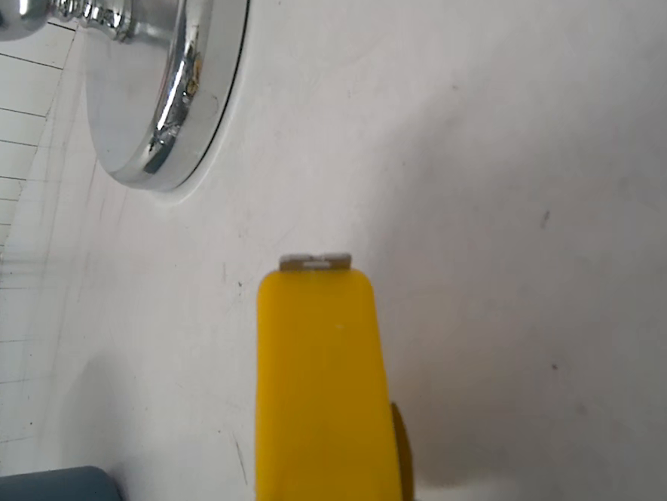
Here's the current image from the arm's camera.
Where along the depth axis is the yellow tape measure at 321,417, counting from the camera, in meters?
Maybe 0.075 meters.
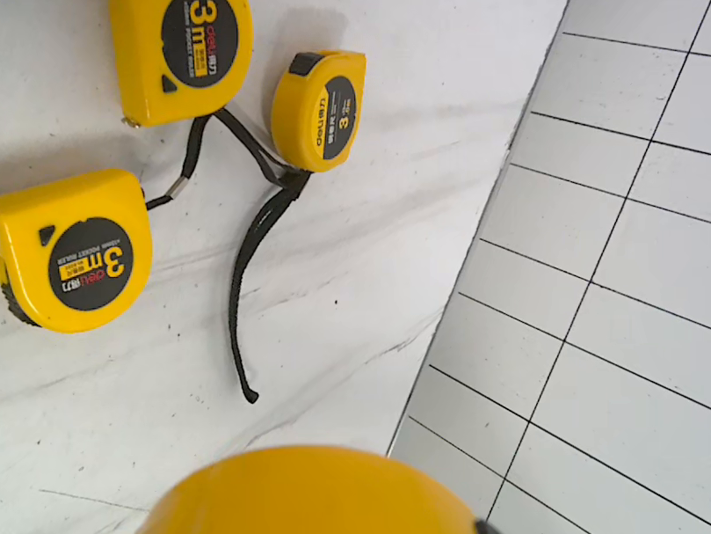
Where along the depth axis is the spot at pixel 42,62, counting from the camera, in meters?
Maybe 0.205 meters.
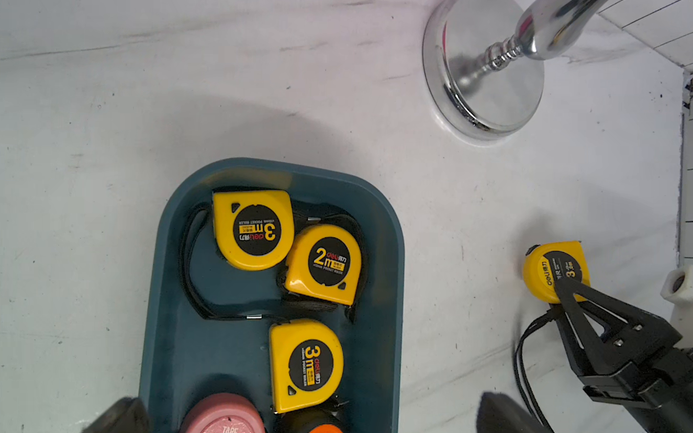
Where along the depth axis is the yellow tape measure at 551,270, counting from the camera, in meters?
Maybe 0.385 meters.
